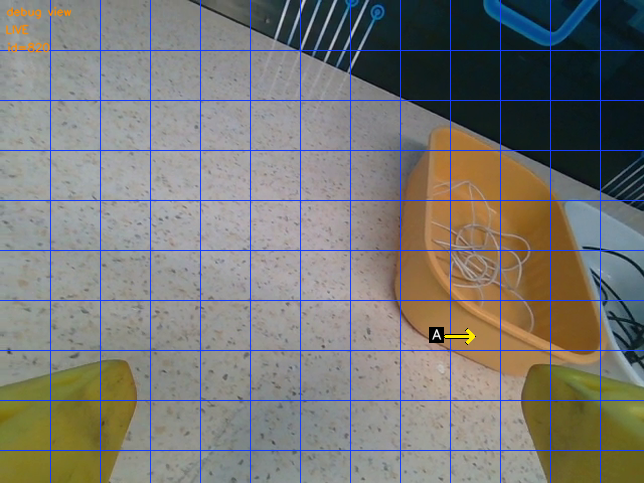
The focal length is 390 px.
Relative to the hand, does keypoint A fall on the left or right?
right

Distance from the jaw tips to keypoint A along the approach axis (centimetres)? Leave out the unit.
15

